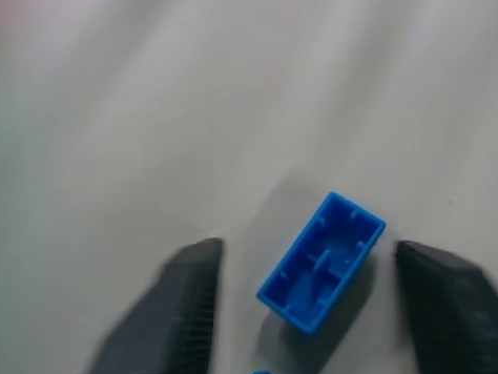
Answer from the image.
> Width across the small blue brick at x=305, y=287, please.
Best guess: 0.6 in.
> What's the depth of the small blue brick at x=305, y=287 in this frame?
About 4.1 in from the camera.
> how long is the thing, the small blue brick at x=305, y=287
close to 1.3 in
